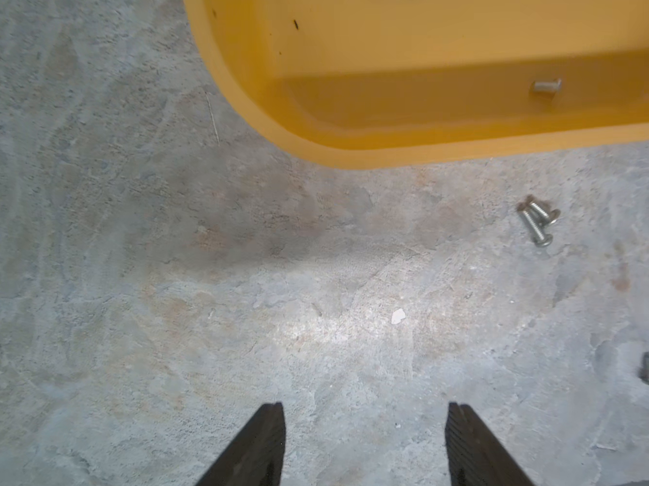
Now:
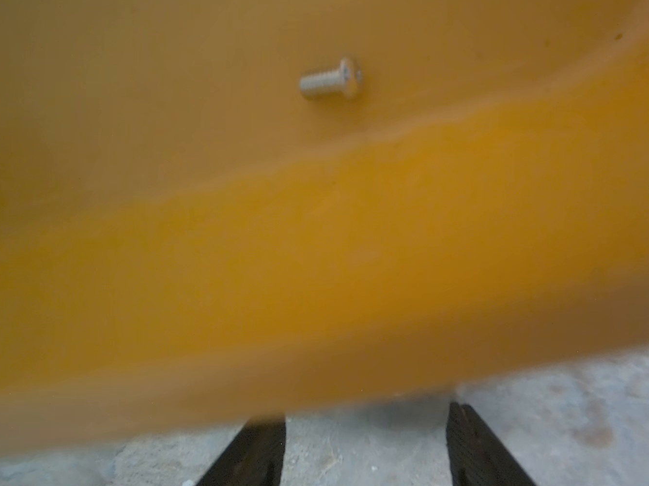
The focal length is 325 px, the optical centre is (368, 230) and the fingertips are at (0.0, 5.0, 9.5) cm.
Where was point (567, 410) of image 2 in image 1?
[611, 268]
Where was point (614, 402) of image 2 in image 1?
[631, 265]
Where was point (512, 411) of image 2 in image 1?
[586, 268]
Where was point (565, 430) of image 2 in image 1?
[608, 280]
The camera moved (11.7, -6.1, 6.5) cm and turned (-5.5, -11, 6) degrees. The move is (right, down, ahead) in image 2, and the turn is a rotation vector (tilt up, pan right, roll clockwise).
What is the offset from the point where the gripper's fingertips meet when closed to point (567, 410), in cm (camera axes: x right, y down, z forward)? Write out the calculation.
Match in image 1: (611, 268)
Lens distortion: small
Without the rotation = (611, 268) rotated by (5.5, 11, -6) degrees = (727, 207)
Parallax in y = 207 - 410 = -203 px
Pixels from centre = 207 - 230 = -23 px
Depth = (focal length * move down - pixels from centre * move ahead) / parallax = (325 * (-6.1) - (-23) * 6.5) / (-203) = (-1982.5 - (-149.5)) / (-203) = -1833 / (-203) = 9.0 cm
Right of the camera ≈ 5.5 cm
Down from the camera ≈ 4.7 cm
Offset = (right, down, depth) - fingertips = (5.5, 4.7, 9.0) - (0.0, 5.0, 9.5) = (5.5, -0.3, -0.5) cm
Between the fingers? no
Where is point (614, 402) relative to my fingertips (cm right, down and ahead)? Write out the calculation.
Match in image 1: (631, 265)
Lens distortion: small
Without the rotation = (631, 265) rotated by (5.5, 11, -6) degrees = (755, 201)
Parallax in y = 201 - 402 = -201 px
Pixels from centre = 201 - 230 = -29 px
Depth = (focal length * move down - pixels from centre * move ahead) / parallax = (325 * (-6.1) - (-29) * 6.5) / (-201) = (-1982.5 - (-188.5)) / (-201) = -1794 / (-201) = 8.9 cm
Right of the camera ≈ 6.8 cm
Down from the camera ≈ 4.4 cm
Offset = (right, down, depth) - fingertips = (6.8, 4.4, 8.9) - (0.0, 5.0, 9.5) = (6.8, -0.6, -0.6) cm
Between the fingers? no
